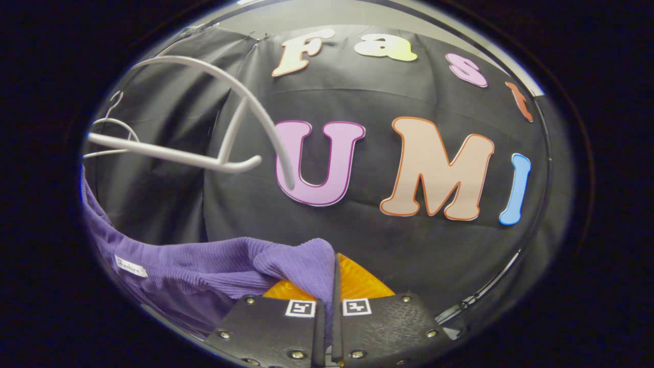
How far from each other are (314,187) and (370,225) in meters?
0.21

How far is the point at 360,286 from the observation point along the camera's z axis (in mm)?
86

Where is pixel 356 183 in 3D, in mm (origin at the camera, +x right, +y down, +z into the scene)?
(78, -14, 444)

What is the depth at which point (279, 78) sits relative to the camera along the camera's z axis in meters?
0.48

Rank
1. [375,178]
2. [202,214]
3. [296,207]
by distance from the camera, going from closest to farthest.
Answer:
[375,178]
[296,207]
[202,214]

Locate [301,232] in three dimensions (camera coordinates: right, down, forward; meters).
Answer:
(-0.085, 0.161, 0.504)

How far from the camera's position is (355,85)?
0.40 meters

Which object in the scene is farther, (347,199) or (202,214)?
(202,214)

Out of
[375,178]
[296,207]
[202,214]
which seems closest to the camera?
[375,178]

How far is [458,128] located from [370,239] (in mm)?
460

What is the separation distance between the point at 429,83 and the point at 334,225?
60.3cm

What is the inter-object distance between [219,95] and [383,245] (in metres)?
0.91

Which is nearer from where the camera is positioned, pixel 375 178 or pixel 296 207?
pixel 375 178

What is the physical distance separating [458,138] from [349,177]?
35.2 centimetres

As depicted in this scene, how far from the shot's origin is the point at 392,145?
15.56 inches

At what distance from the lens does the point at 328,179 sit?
1.540 feet

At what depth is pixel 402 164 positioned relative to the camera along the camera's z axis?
385 millimetres

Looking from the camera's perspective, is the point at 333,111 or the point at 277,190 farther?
the point at 277,190

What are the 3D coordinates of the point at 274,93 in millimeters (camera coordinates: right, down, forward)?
(-205, -408, 494)

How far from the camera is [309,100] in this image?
45.6 cm

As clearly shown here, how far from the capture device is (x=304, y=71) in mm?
451

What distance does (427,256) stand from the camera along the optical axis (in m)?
0.40

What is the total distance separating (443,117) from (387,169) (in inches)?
9.97
